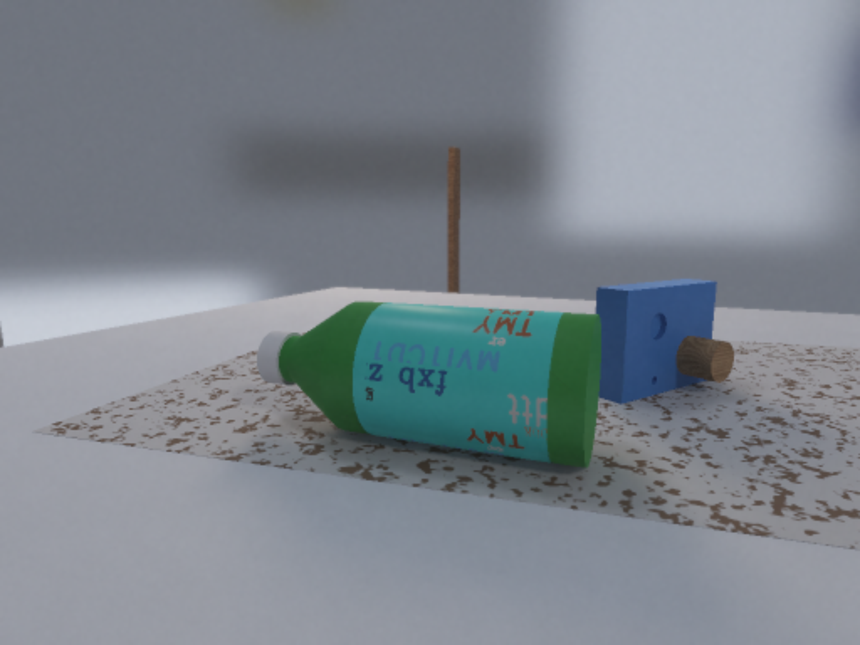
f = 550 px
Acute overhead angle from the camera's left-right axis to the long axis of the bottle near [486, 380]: 22 degrees
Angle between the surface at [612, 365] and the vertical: 0 degrees
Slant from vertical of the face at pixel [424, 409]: 12 degrees
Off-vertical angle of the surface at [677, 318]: 0 degrees
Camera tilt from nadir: 80 degrees
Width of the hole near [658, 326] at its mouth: 17 millimetres
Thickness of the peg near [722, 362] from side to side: 27 millimetres
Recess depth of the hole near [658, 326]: 4 millimetres
